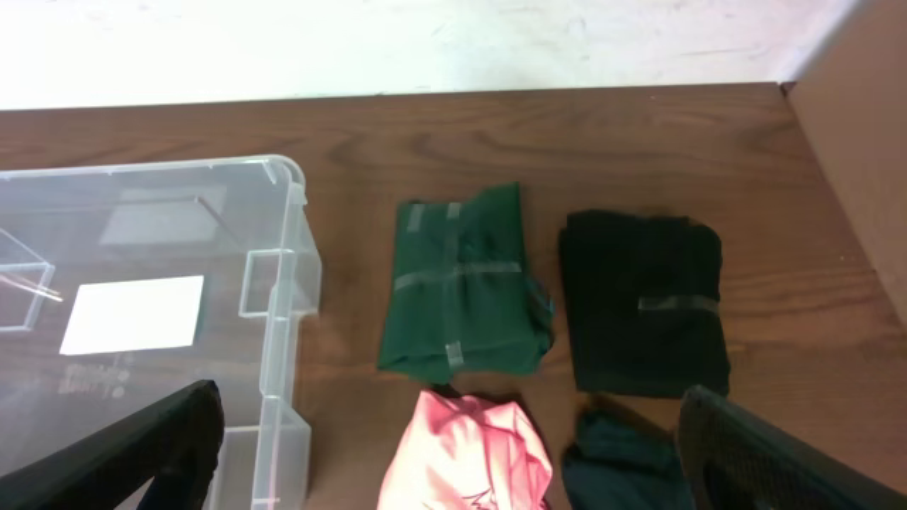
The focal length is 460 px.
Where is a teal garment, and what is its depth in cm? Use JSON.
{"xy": [468, 325], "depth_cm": 39.7}
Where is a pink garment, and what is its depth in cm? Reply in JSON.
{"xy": [471, 465], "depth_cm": 34.3}
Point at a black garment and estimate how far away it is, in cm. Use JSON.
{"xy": [641, 262], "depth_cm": 42.4}
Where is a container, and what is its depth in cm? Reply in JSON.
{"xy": [187, 218], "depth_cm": 42.2}
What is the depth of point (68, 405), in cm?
40.9
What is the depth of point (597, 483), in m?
0.36
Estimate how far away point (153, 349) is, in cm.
43.1
